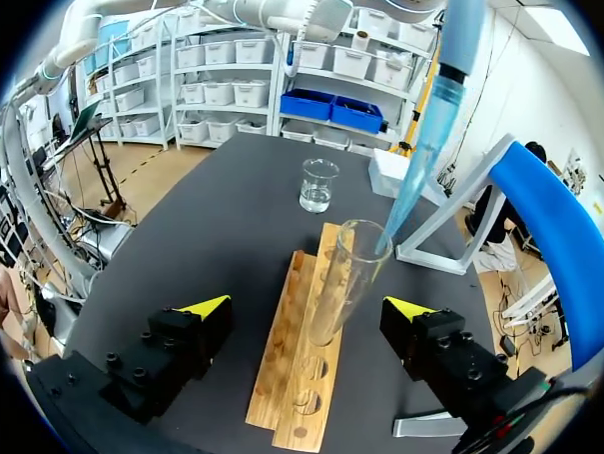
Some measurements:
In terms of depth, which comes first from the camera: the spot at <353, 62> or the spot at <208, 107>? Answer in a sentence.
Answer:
I'd say the spot at <353, 62>.
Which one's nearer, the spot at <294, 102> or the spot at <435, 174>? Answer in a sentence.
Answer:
I'd say the spot at <294, 102>.
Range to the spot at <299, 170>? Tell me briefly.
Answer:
502 millimeters or so.
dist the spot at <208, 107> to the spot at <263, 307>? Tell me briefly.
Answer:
Just about 2099 millimeters.
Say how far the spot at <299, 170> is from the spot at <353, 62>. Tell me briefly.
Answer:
Around 1295 millimeters.
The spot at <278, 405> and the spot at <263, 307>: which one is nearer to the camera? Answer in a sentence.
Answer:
The closer one is the spot at <278, 405>.
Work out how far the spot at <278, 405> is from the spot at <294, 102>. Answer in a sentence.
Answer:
It's about 1750 millimeters.
